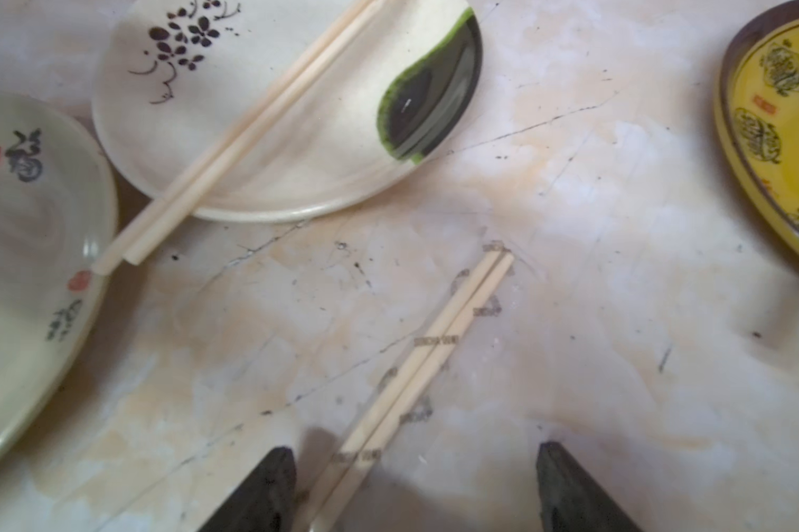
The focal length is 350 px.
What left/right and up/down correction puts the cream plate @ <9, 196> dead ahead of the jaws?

left: 0.156 m, then up: 0.052 m

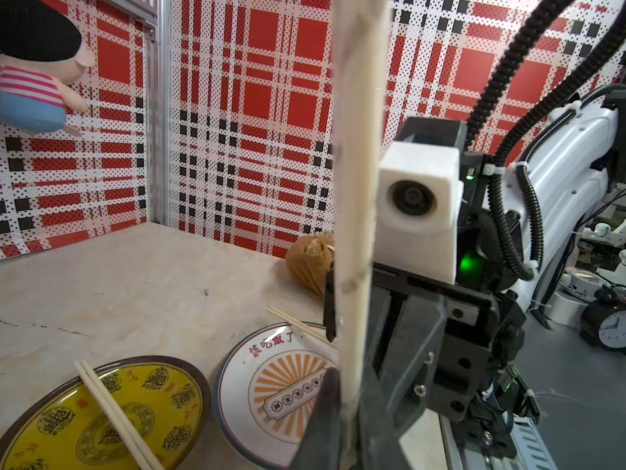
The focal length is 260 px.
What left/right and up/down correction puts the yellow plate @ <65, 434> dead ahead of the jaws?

left: 0.250 m, then down: 0.168 m

